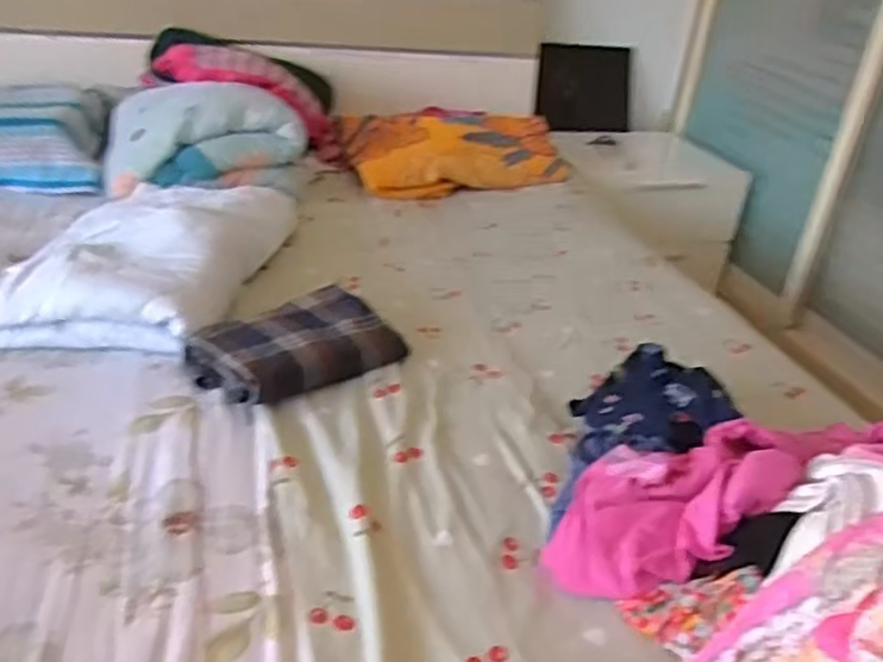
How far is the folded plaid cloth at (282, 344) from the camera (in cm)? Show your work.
Opposite edges: (194, 381), (382, 318)
Physical size ≈ 27.0 cm
Size in pixels = √((382 − 194)² + (381 − 318)²) = 198 px
Focal length ≈ 800 px
Distance = focal length × physical size ÷ size in pixels = 800 × 27.0 ÷ 198 = 109.1 cm
